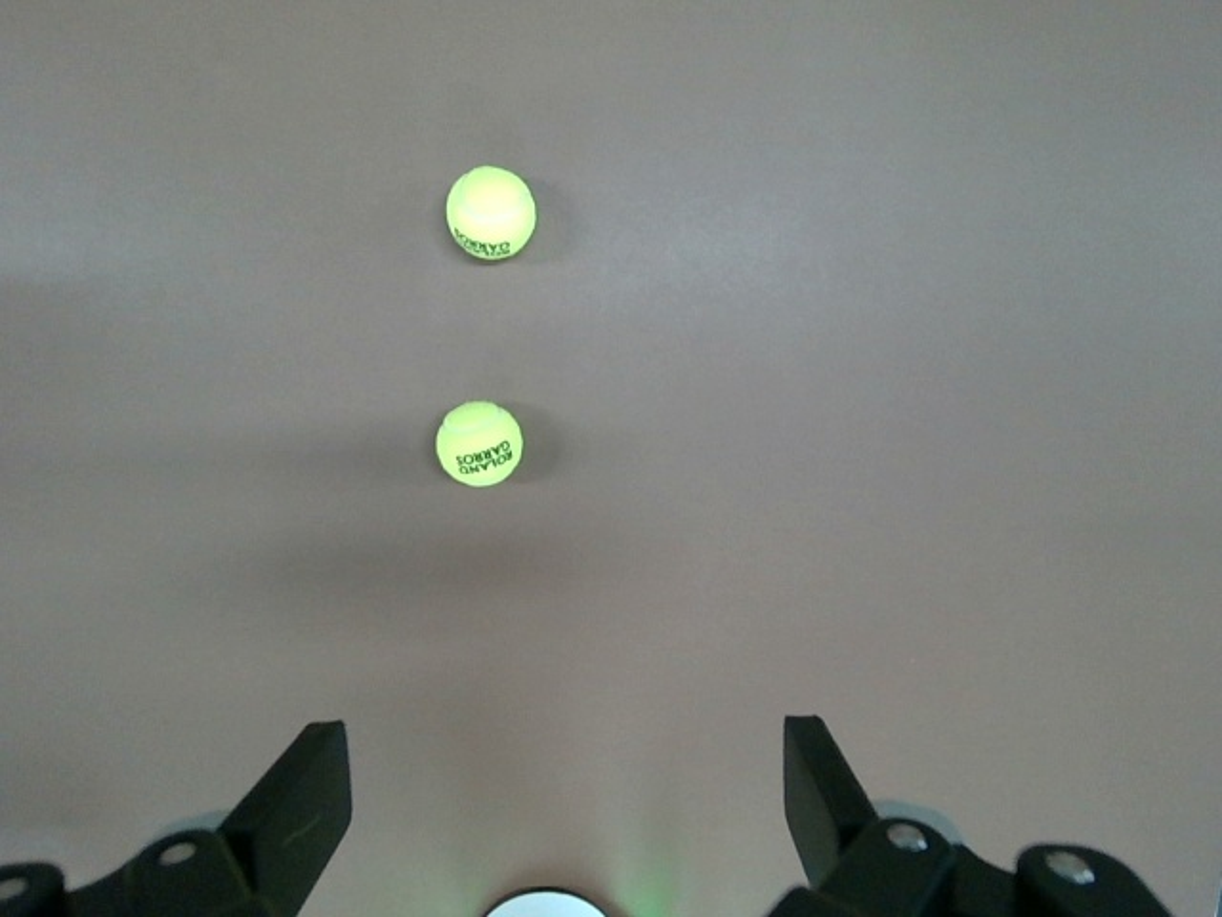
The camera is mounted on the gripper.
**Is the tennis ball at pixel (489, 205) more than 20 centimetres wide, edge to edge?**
no

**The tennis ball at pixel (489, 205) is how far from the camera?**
53.5 centimetres

